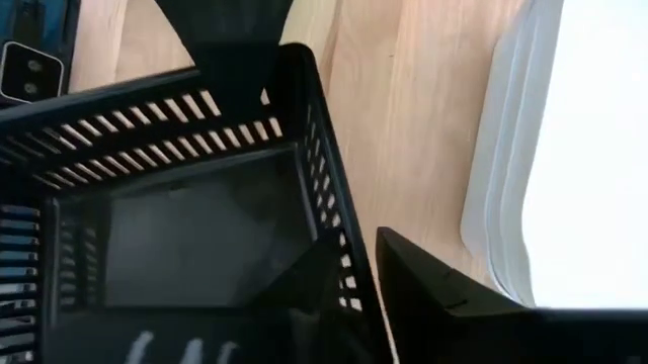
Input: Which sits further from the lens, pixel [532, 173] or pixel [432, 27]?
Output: pixel [432, 27]
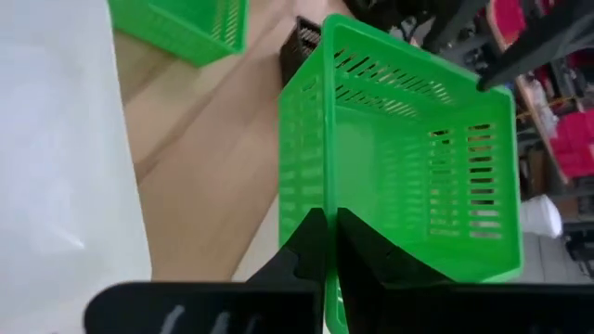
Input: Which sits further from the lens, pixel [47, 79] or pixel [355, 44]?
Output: pixel [47, 79]
